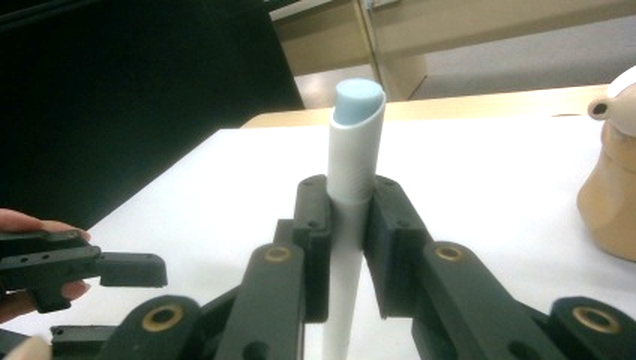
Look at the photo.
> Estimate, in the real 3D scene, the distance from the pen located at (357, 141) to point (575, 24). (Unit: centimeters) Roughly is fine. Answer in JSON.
{"estimate_cm": 163}
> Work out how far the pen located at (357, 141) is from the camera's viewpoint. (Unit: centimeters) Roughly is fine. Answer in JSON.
{"estimate_cm": 8}
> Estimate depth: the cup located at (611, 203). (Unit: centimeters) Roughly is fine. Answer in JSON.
{"estimate_cm": 17}
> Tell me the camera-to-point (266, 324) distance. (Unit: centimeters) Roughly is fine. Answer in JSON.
{"estimate_cm": 5}
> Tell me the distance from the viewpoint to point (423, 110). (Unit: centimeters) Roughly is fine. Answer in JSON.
{"estimate_cm": 44}
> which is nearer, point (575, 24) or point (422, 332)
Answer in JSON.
{"estimate": "point (422, 332)"}
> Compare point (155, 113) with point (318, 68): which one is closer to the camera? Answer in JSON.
{"estimate": "point (155, 113)"}
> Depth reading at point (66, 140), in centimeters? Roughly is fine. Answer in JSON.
{"estimate_cm": 82}
